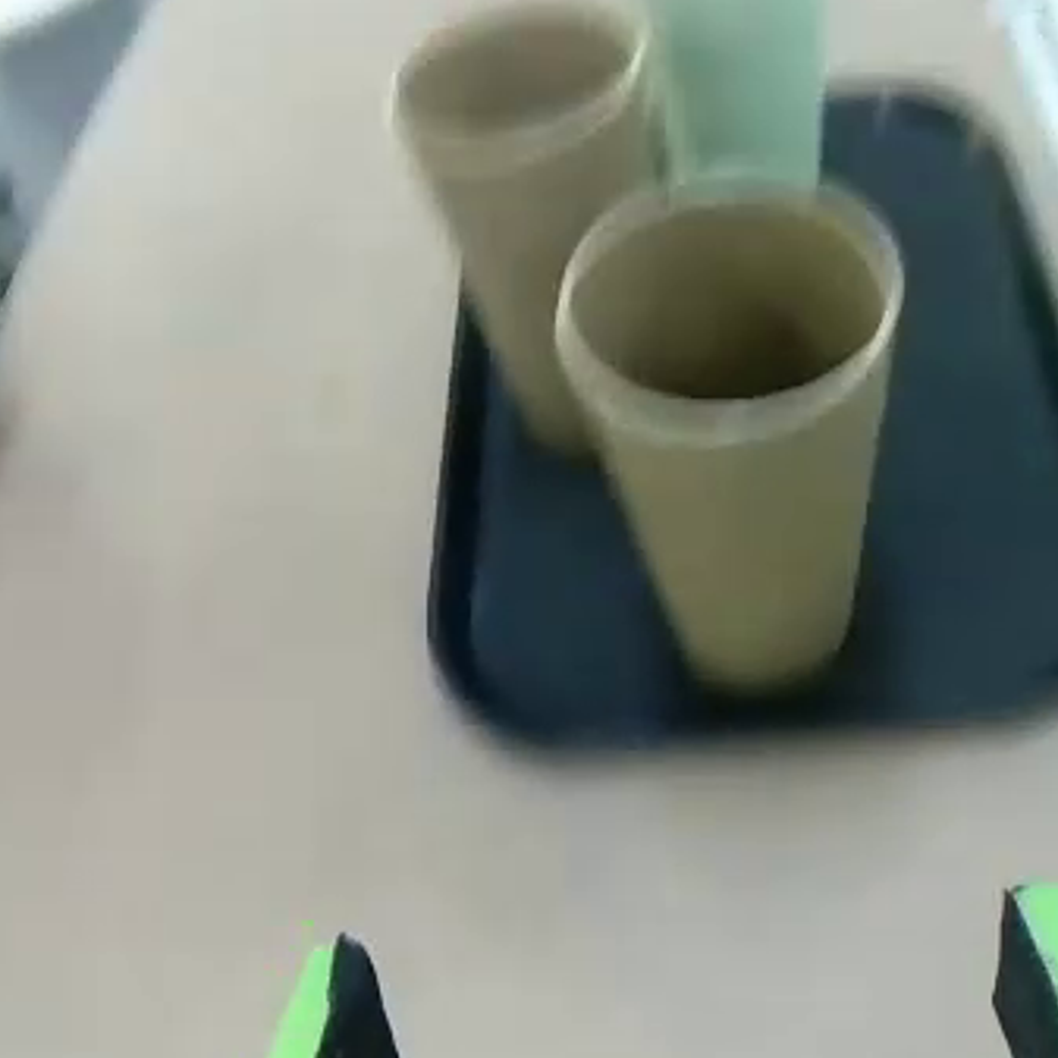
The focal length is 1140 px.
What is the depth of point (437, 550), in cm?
43.5
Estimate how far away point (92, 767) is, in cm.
43.6
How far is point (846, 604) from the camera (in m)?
0.371
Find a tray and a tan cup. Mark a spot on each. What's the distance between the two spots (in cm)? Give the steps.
Tray: at (996, 576), depth ≈ 40.6 cm
Tan cup: at (729, 315), depth ≈ 33.1 cm
Offset in the image plane ≈ 13.1 cm
Depth offset = 40.6 − 33.1 = 7.5 cm
Total distance = √(offset in the image plane² + depth offset²) = √(13.1² + 7.5²) = 15.1 cm
